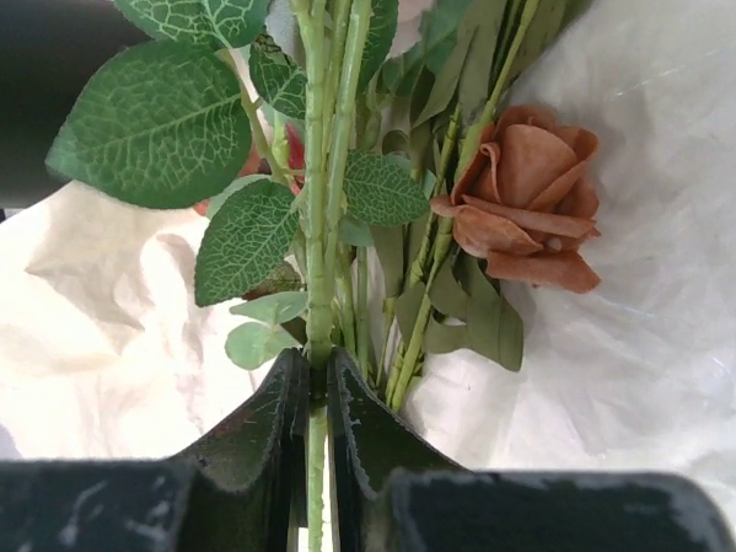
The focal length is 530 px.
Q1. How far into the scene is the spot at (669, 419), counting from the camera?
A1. 5.9 inches

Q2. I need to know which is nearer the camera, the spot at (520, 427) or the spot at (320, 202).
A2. The spot at (320, 202)

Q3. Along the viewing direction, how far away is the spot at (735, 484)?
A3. 5.6 inches

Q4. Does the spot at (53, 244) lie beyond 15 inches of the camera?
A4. No

